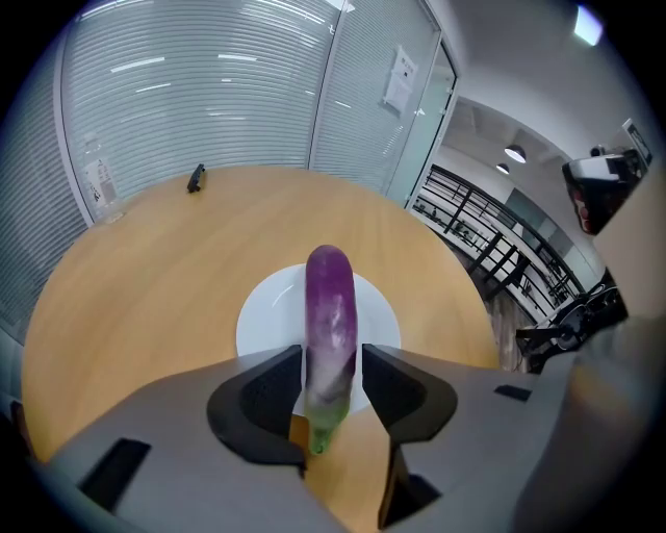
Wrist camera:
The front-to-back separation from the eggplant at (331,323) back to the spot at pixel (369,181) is 47 inches.
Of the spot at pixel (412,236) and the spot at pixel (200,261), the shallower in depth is the spot at pixel (200,261).
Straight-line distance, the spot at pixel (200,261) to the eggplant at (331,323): 8 inches.
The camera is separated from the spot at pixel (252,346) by 5 inches.
